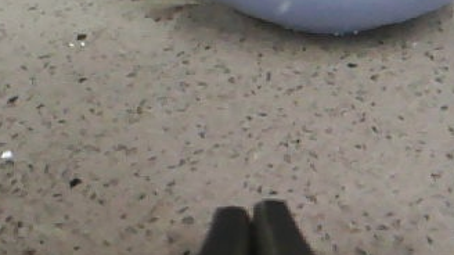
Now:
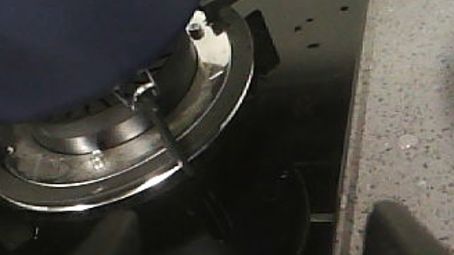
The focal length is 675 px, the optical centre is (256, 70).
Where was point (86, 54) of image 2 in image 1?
out of view
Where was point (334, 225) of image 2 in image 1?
out of view
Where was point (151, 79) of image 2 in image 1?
out of view
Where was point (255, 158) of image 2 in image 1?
out of view
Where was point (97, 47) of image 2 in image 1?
out of view
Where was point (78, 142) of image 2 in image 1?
out of view
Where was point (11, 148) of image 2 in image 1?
out of view
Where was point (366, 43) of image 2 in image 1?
out of view
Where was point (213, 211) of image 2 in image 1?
out of view
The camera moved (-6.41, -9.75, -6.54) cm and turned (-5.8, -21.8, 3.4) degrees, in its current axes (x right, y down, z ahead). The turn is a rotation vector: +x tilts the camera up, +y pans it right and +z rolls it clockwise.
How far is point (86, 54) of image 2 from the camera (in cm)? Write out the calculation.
Match in image 1: out of view, so can't triangulate
Depth by eye ≈ 29.4 cm
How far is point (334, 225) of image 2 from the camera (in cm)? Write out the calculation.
Match in image 1: out of view, so can't triangulate
Depth by eye ≈ 30.7 cm
